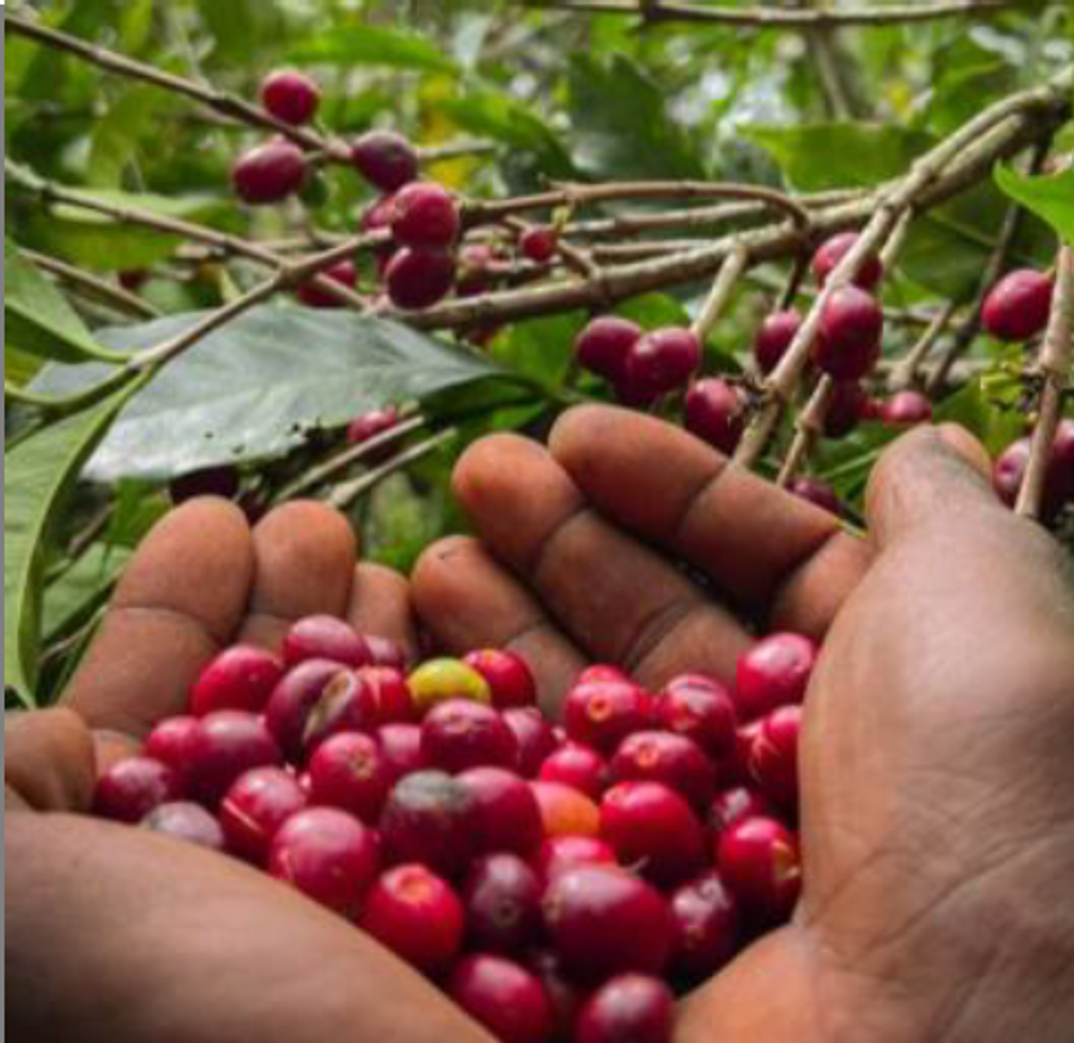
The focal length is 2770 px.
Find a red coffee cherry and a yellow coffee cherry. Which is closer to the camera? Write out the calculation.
Red coffee cherry: pixel (269, 171), depth ≈ 50.1 cm
Yellow coffee cherry: pixel (447, 684), depth ≈ 40.6 cm
Compare the depths: 40.6 < 50.1
Closer to the camera: yellow coffee cherry
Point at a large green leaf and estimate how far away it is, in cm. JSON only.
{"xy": [260, 385], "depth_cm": 46.0}
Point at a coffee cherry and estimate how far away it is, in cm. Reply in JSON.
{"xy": [606, 922], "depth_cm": 35.2}
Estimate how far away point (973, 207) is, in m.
0.510
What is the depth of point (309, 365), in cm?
46.6
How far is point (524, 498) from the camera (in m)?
0.442
